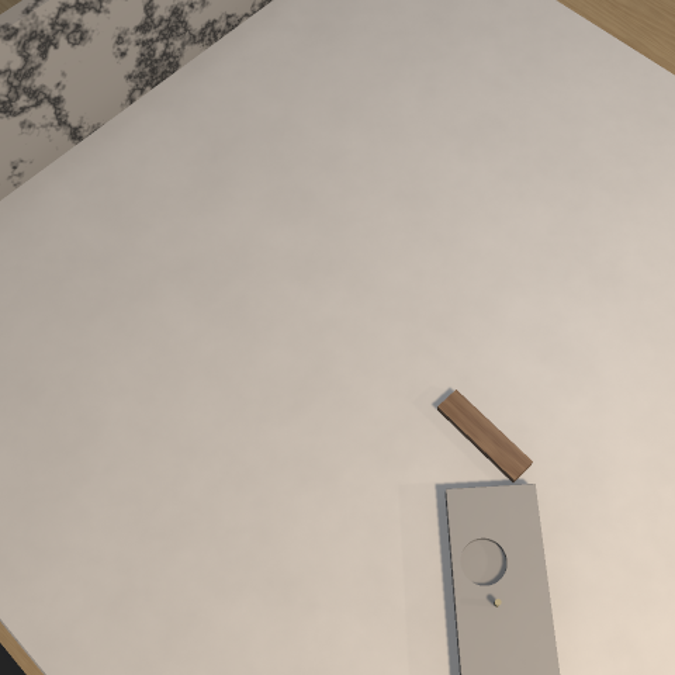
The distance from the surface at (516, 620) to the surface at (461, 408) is 21 cm.
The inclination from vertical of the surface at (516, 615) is 90 deg.
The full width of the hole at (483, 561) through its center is 4 cm.
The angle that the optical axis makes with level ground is 65 deg.
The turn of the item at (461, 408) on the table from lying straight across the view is 48 deg.
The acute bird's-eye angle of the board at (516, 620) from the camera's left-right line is 89 deg.
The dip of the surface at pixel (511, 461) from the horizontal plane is 0 deg.
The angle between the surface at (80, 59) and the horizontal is 90 deg.
